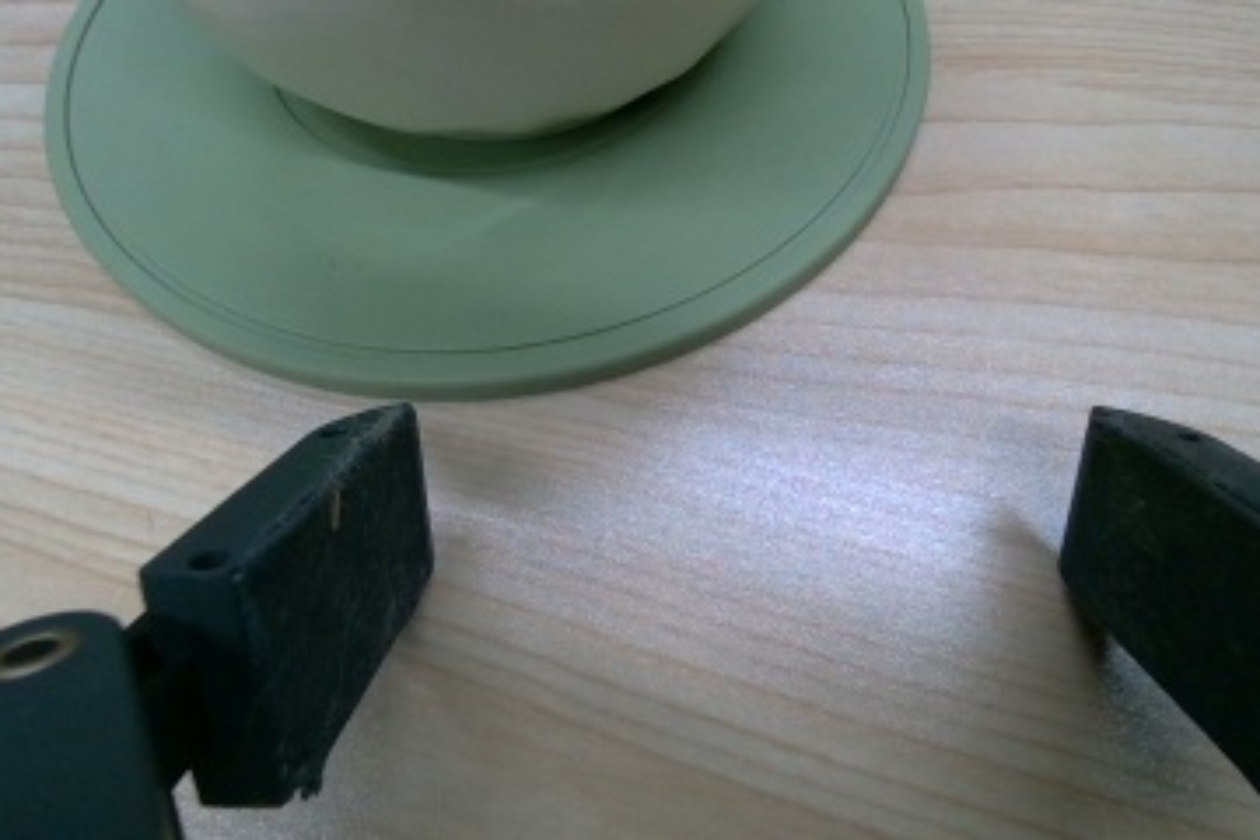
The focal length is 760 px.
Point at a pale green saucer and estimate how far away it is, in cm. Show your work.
Pixel: (386, 264)
Opposite edges: (64, 199), (880, 199)
Span in the image = 880 - 64 = 816 px
Actual span ≈ 13.4 cm
Depth = focal length × actual span / span in the image = 760 × 13.4 / 816 = 12.5 cm
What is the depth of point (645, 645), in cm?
9.5
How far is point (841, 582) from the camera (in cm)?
9.8
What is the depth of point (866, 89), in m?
0.135
